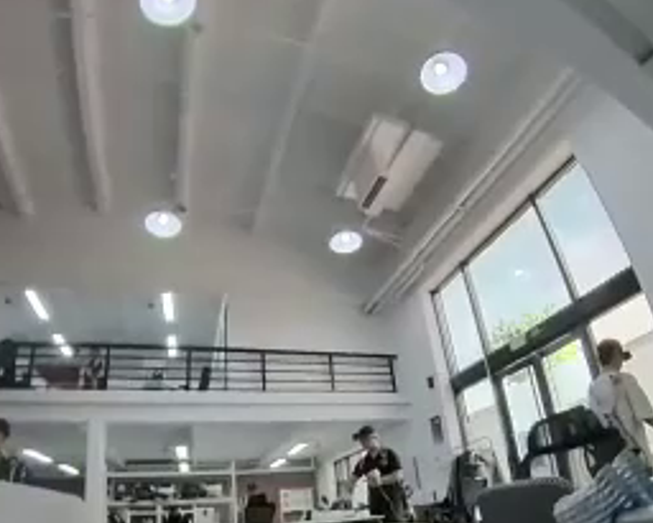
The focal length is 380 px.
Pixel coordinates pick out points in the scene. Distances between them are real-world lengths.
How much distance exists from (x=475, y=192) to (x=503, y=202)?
0.36 metres

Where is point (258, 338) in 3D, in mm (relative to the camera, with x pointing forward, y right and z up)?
(5776, -1037, -1136)

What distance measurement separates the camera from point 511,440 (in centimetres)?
433.8

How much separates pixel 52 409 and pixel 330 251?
4.96 metres

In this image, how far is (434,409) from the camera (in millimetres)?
5449

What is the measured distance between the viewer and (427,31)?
4311 mm

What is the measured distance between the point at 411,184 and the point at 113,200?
450.8cm

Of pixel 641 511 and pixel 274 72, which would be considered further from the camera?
pixel 274 72

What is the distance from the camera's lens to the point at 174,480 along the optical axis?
14.424 feet

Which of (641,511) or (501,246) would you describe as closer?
(641,511)

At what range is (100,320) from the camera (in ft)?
18.47

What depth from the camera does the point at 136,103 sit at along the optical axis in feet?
16.29

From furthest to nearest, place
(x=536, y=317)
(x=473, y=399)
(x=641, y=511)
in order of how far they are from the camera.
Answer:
1. (x=473, y=399)
2. (x=536, y=317)
3. (x=641, y=511)

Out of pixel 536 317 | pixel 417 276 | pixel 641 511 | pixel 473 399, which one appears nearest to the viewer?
pixel 641 511

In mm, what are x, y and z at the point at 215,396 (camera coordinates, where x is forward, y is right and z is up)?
(4979, -1555, -1805)

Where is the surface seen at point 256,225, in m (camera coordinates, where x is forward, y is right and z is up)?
(6.435, -1.133, 0.601)

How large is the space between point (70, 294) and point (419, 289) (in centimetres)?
540.9

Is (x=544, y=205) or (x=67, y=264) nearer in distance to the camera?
(x=544, y=205)

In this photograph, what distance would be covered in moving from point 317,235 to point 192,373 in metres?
3.02

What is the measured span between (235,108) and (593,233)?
4.45 metres

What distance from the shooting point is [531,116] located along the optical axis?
13.051 feet

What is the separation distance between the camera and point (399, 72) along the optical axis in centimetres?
470.9

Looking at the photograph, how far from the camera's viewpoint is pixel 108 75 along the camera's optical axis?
4.62m
